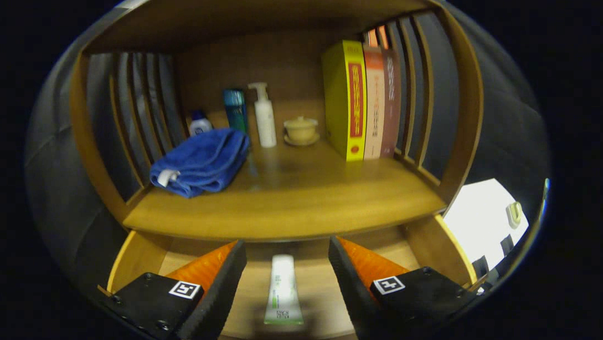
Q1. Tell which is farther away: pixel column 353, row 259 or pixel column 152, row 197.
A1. pixel column 152, row 197

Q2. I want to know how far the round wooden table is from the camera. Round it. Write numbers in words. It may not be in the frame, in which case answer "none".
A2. none

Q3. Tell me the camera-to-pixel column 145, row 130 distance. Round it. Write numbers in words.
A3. twenty-seven centimetres

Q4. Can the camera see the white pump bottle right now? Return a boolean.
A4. true

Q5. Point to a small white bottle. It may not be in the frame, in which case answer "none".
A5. column 200, row 124

